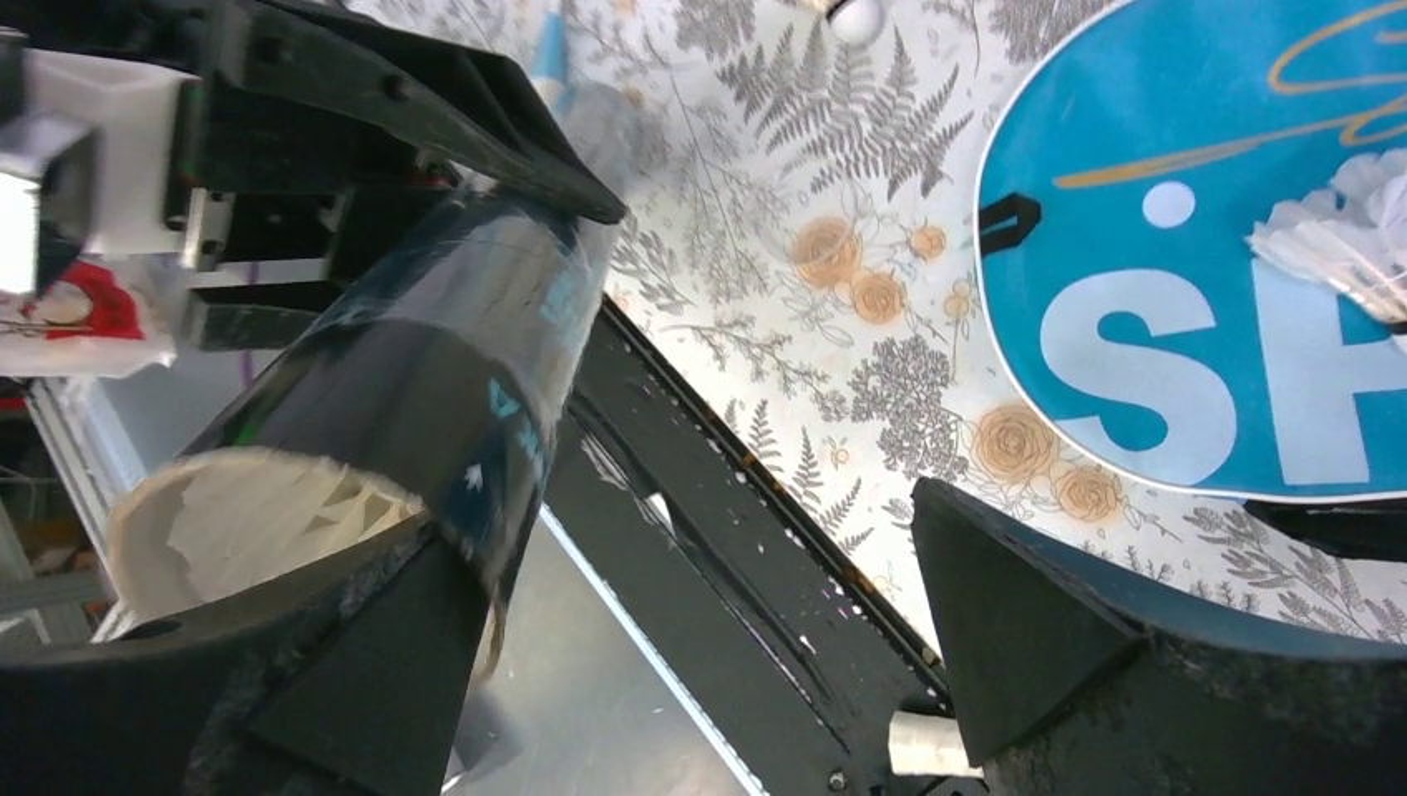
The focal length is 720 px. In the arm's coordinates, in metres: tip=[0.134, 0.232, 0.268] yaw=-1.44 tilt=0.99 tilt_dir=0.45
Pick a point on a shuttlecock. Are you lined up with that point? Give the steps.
Shuttlecock: at (1331, 236)
Where the gripper would land if lowered straight down: (922, 456)
Error right in the image ≈ 0.159 m
Error up in the image ≈ 0.085 m
Image right, in the arm's axes = (cos(yaw), sin(yaw)) = (cos(-1.44), sin(-1.44)) = (0.130, -0.991)
Image up, in the arm's axes = (-sin(yaw), cos(yaw)) = (0.991, 0.130)
Move = error right × image right + error up × image up = 0.159 × (0.130, -0.991) + 0.085 × (0.991, 0.130) = (0.105, -0.147) m
Target = tip + move = (0.134, 0.232) + (0.105, -0.147) = (0.239, 0.085) m
Length of the move = √(0.105² + (-0.147)²) = 0.181 m
Lined up (within 0.02 m)? 0.181 ≥ 0.02, so no
